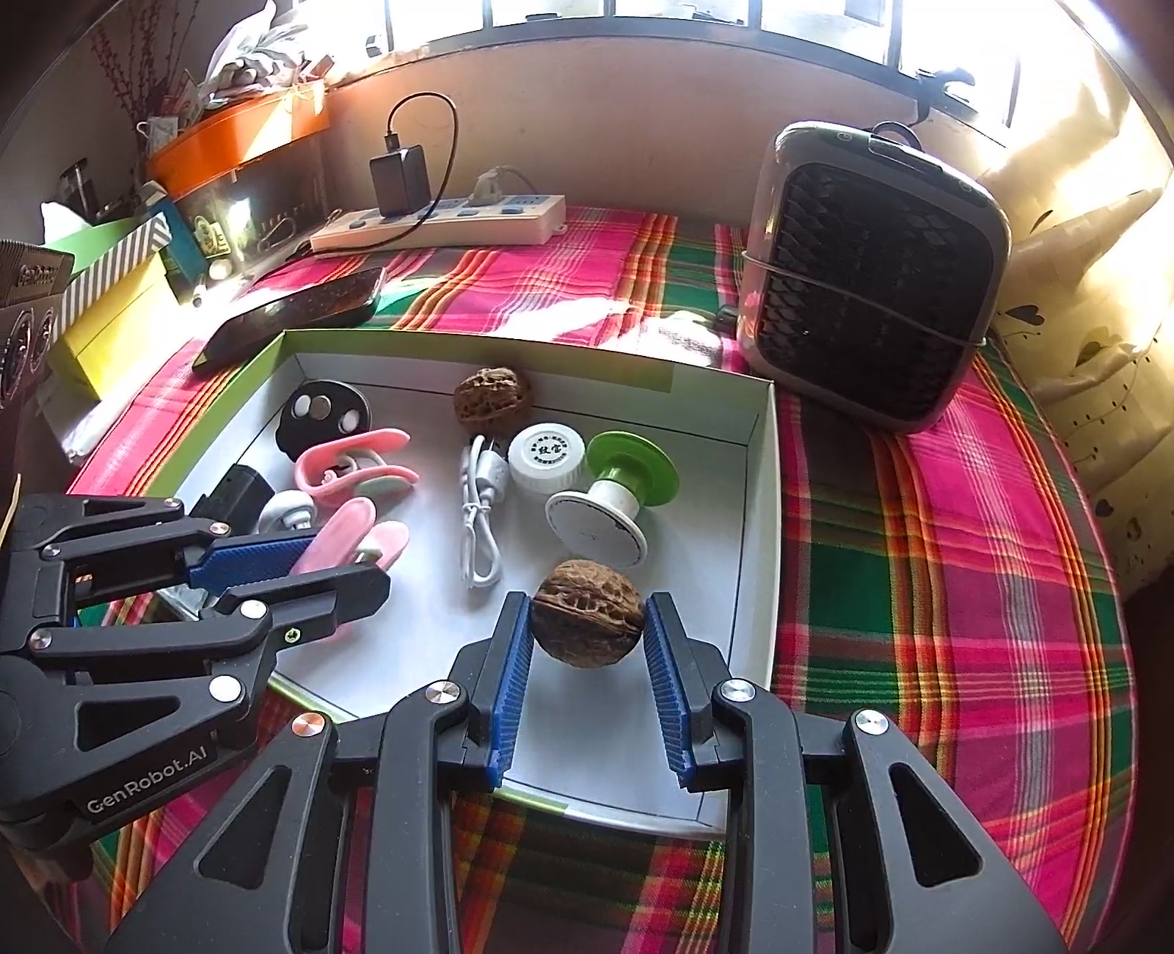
The walnut located at 585,610 measures 2.9 cm across.
The distance of the walnut located at 585,610 from the plaid cloth located at 947,584 is about 15.4 cm.
Measured from the camera, the closer of the walnut located at 585,610 and the plaid cloth is the walnut.
